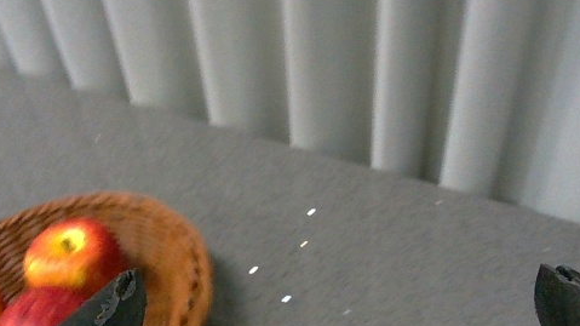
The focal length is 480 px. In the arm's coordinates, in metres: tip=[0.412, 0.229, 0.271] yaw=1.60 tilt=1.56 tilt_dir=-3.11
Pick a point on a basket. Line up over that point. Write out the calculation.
Basket: pixel (159, 241)
Where the gripper would land: below the image
Error right in the image ≈ -0.129 m
Error up in the image ≈ 0.237 m
Image right, in the arm's axes = (cos(yaw), sin(yaw)) = (cos(1.60), sin(1.60)) = (-0.029, 1.000)
Image up, in the arm's axes = (-sin(yaw), cos(yaw)) = (-1.000, -0.029)
Move = error right × image right + error up × image up = -0.129 × (-0.029, 1.000) + 0.237 × (-1.000, -0.029) = (-0.233, -0.136) m
Target = tip + move = (0.412, 0.229) + (-0.233, -0.136) = (0.179, 0.093) m
Distance to move = √((-0.233)² + (-0.136)²) = 0.270 m
Lined up already (within 0.02 m)? 0.270 ≥ 0.02, so no
